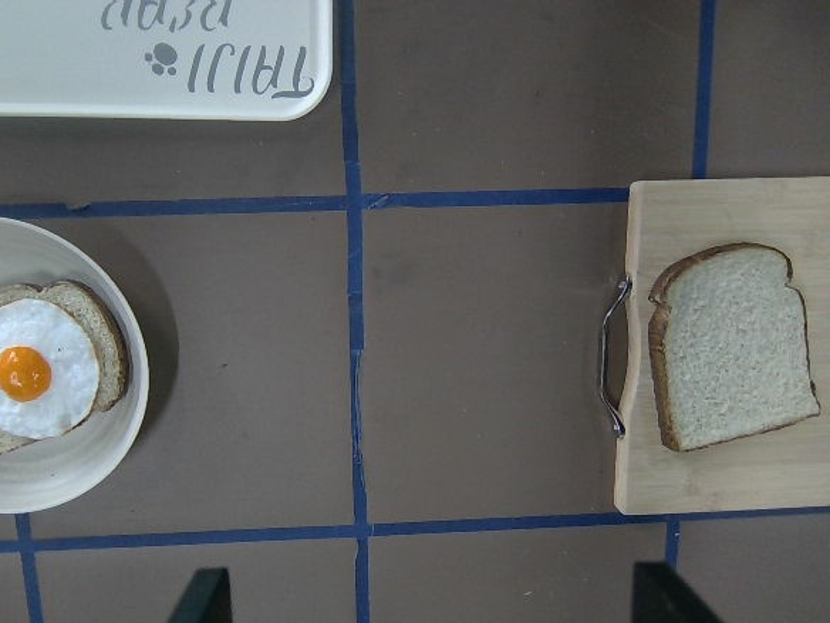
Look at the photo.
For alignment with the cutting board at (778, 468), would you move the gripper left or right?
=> right
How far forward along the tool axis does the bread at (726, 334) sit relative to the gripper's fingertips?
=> roughly 29 centimeters
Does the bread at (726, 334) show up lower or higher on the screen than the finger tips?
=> higher
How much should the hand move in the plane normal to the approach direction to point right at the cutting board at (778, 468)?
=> right 28 centimeters, then down 7 centimeters
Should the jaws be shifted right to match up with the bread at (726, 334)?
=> yes
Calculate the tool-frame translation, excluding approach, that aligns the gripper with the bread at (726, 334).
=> right 22 centimeters, then up 3 centimeters
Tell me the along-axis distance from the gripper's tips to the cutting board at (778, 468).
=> roughly 32 centimeters
